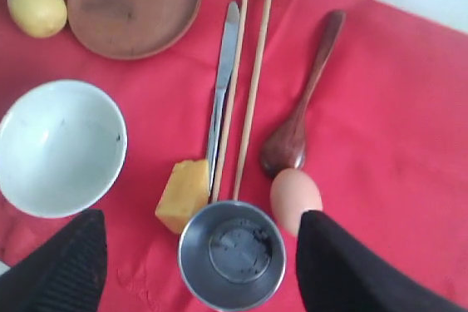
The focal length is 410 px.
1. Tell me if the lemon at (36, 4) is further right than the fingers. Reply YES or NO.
NO
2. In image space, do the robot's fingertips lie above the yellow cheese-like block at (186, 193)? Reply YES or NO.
NO
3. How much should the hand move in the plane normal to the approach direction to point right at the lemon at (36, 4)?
0.164 m to the left; 0.042 m up
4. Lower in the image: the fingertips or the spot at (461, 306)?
the spot at (461, 306)
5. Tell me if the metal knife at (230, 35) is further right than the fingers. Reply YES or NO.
YES
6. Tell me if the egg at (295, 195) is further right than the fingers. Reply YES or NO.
YES
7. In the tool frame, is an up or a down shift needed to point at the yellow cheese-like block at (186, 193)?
down
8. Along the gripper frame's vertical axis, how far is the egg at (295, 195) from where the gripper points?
0.098 m down
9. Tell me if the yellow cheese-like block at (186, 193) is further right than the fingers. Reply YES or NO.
NO
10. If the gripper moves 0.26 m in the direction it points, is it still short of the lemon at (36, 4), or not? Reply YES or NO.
YES
